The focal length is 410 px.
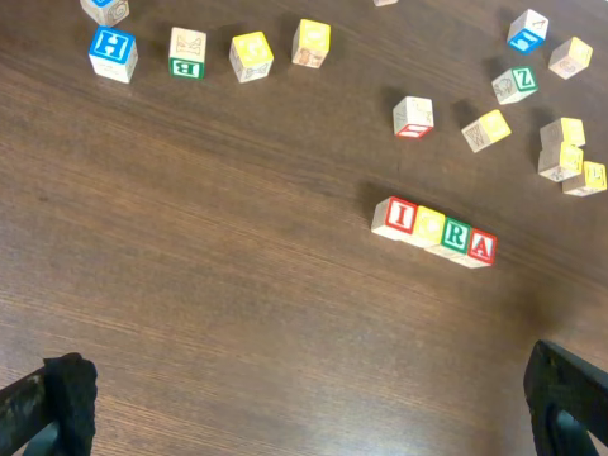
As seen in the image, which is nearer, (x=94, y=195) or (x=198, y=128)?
(x=94, y=195)

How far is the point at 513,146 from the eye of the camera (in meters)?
0.485

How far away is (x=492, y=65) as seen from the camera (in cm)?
50.1

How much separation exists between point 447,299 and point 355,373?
0.123 m

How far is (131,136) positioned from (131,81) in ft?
0.174

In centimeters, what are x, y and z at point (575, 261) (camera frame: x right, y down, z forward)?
(31.4, 3.9, 47.6)

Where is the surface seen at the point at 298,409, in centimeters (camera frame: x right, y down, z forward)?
(-0.5, 15.9, 35.9)

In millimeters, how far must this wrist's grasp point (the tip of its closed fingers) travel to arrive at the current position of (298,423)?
295

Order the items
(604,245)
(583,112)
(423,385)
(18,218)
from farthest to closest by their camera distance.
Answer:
(583,112) → (604,245) → (423,385) → (18,218)

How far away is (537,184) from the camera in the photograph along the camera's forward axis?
19.04 inches

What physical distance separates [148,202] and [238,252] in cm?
9.0

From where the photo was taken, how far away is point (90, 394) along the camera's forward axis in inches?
3.66

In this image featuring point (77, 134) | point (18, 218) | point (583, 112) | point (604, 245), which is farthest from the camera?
point (583, 112)

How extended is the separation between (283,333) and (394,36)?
350 millimetres

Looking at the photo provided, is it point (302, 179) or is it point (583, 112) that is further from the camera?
point (583, 112)

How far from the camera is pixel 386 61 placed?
0.458 m

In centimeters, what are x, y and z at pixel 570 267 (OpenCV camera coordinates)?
(30.6, 4.6, 47.3)

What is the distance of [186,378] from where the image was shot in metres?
0.338

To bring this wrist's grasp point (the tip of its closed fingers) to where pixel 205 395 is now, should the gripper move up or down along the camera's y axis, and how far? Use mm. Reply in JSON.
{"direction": "down", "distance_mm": 106}

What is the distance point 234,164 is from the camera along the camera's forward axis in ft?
1.260

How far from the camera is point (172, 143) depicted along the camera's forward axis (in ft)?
1.219

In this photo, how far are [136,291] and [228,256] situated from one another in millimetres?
82

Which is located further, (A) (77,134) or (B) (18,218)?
(A) (77,134)

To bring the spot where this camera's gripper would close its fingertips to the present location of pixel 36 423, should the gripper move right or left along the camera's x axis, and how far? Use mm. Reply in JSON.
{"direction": "left", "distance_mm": 46}

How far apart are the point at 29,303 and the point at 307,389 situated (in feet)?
0.781

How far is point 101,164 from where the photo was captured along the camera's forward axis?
13.82 inches

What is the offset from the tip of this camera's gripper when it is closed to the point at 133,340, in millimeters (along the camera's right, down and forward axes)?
(-137, 58, 237)
